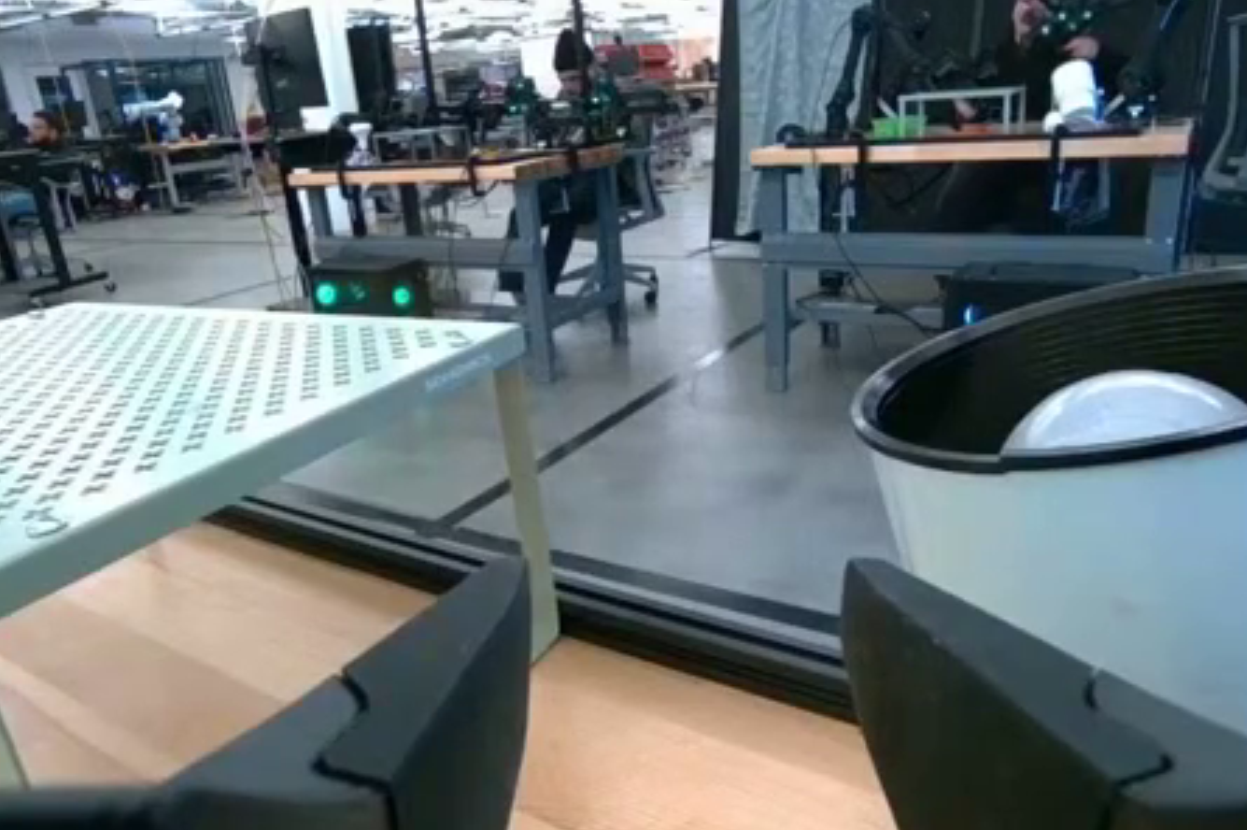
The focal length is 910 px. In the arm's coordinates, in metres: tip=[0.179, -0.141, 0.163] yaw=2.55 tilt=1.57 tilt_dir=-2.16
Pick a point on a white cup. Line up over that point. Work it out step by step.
White cup: at (1203, 562)
Spot straight below the gripper: below the image
Offset right in the image ≈ 0.081 m
Offset up in the image ≈ 0.033 m
Image right, in the arm's axes = (cos(yaw), sin(yaw)) = (cos(2.55), sin(2.55)) = (-0.830, 0.558)
Image up, in the arm's axes = (-sin(yaw), cos(yaw)) = (-0.558, -0.830)
Move = offset right × image right + offset up × image up = 0.081 × (-0.830, 0.558) + 0.033 × (-0.558, -0.830) = (-0.086, 0.018) m
Target = tip + move = (0.179, -0.141) + (-0.086, 0.018) = (0.093, -0.123) m
Distance to move = √((-0.086)² + 0.018²) = 0.088 m
Already lined up (within 0.02 m)? 0.088 ≥ 0.02, so no
